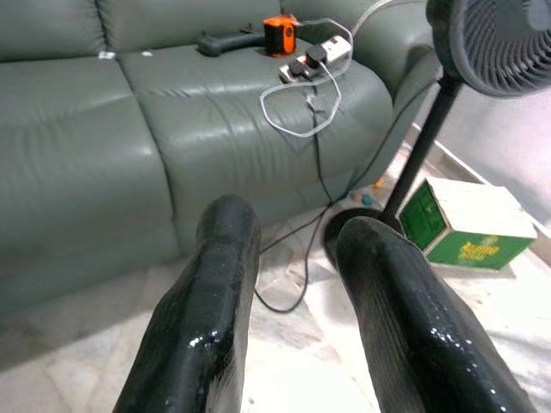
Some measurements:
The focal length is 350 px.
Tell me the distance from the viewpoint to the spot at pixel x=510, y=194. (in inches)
About 41.1 inches from the camera.
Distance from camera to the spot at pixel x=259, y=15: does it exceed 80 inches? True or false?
false
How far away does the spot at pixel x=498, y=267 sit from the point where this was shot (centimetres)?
103.8 centimetres.
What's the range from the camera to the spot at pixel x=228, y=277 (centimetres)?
Maybe 6.2 centimetres.
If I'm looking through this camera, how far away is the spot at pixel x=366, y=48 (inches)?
Looks like 33.9 inches.
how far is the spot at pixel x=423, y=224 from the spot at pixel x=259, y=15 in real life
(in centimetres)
That's roughly 78.3 centimetres.
